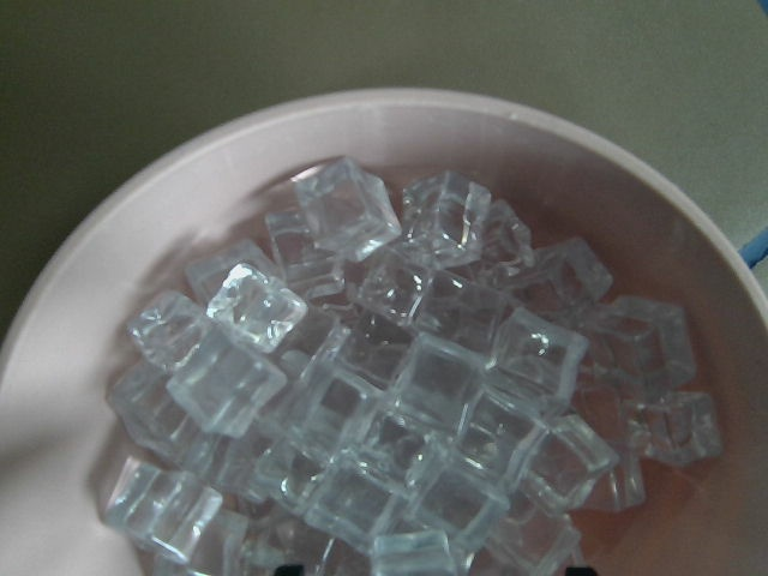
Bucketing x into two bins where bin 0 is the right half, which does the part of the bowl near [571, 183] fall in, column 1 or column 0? column 0
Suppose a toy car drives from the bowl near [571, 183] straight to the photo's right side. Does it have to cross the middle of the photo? no
